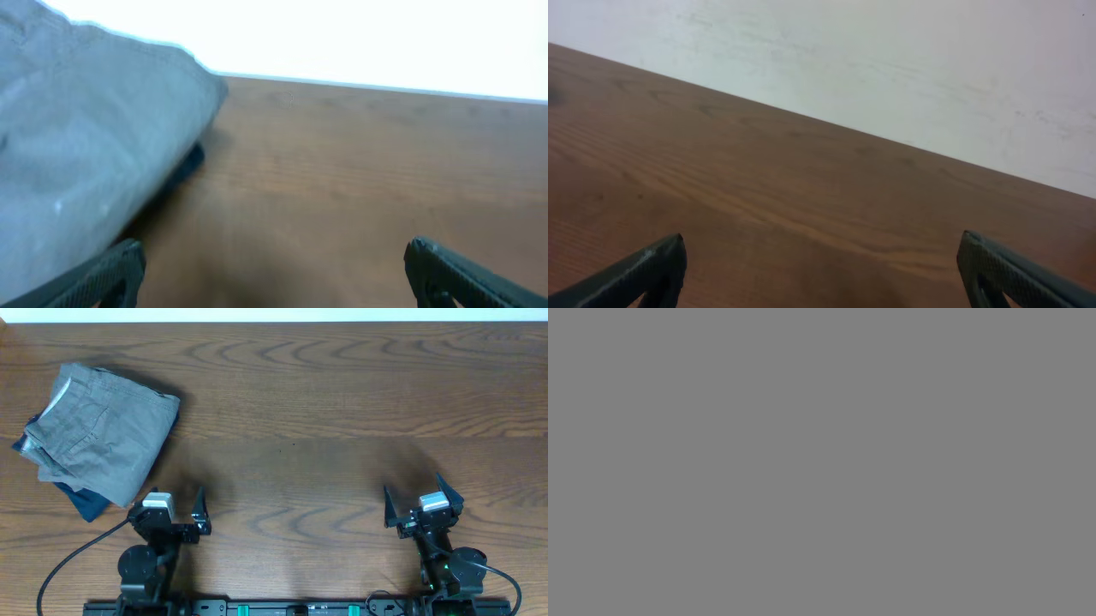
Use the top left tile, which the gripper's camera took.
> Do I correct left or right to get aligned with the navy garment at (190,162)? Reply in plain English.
Left.
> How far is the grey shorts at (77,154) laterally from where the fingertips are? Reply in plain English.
Best guess: 131 mm left.
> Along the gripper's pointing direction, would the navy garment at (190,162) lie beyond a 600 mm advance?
no
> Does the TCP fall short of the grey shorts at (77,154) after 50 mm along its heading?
yes
